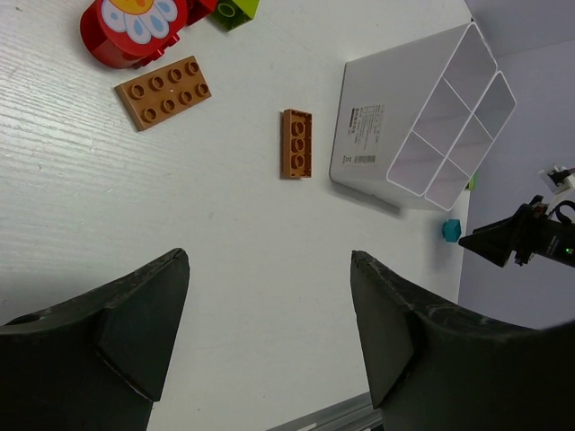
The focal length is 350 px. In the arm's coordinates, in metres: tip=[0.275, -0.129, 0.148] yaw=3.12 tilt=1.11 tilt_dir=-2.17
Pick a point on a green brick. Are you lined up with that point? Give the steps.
Green brick: at (230, 13)
Where the gripper would land if lowered vertically: (127, 238)
Offset right in the picture ≈ 0.068 m
Offset up in the picture ≈ 0.169 m
Picture right, in the arm's axes = (cos(yaw), sin(yaw)) = (cos(3.12), sin(3.12)) = (-1.000, 0.022)
Picture up, in the arm's axes = (-sin(yaw), cos(yaw)) = (-0.022, -1.000)
Move = offset right × picture right + offset up × picture up = 0.068 × (-1.000, 0.022) + 0.169 × (-0.022, -1.000) = (-0.072, -0.168) m
New position = tip + move = (0.275, -0.129) + (-0.072, -0.168) = (0.203, -0.297) m
Distance to move = √((-0.072)² + (-0.168)²) = 0.183 m
Lined up (within 0.02 m)? 0.183 ≥ 0.02, so no
